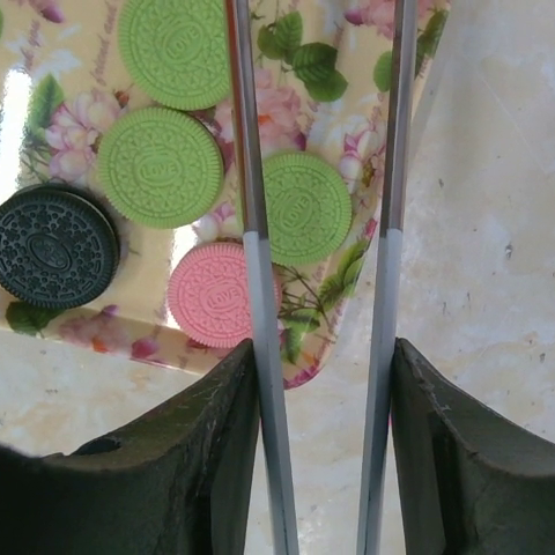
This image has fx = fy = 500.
Q: What would you say the width of the black cookie seen at (50, 234) is? Report lengths in m.
A: 0.045 m
Q: How far back from the lens is the black cookie seen at (50, 234)? Report lengths in m.
A: 0.181 m
Q: depth from camera for the flowered tray seen at (2, 68)
Report lengths in m.
A: 0.175 m
